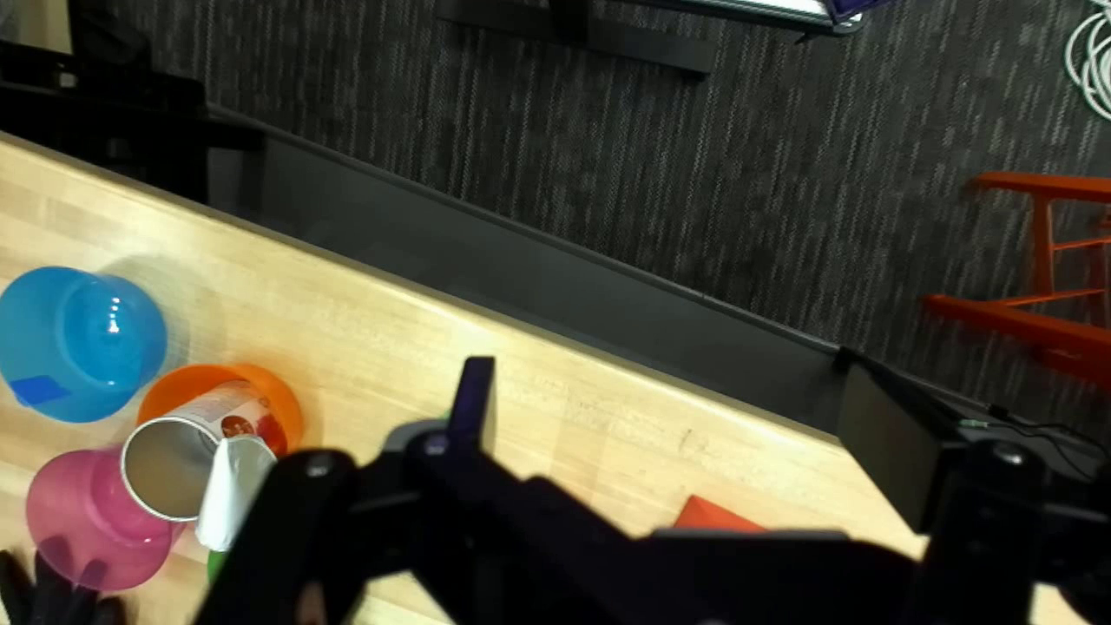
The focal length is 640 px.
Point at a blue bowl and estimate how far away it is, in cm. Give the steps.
Position in the image: (82, 326)
Endpoints: (83, 272), (83, 422)
Span in the image = 422 - 272 = 150 px
Actual span ≈ 11.7 cm
Depth = focal length × actual span / span in the image = 640 × 11.7 / 150 = 49.9 cm
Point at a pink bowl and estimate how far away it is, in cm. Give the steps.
Position in the image: (101, 541)
Endpoints: (49, 463), (143, 581)
Span in the image = √((143 - 49)² + (581 - 463)²) = 151 px
Actual span ≈ 11.9 cm
Depth = focal length × actual span / span in the image = 640 × 11.9 / 151 = 50.4 cm
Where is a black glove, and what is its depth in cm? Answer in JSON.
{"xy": [44, 595], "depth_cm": 53.9}
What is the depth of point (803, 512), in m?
0.504
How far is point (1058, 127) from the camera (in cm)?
129.9
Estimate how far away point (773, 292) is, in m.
1.398
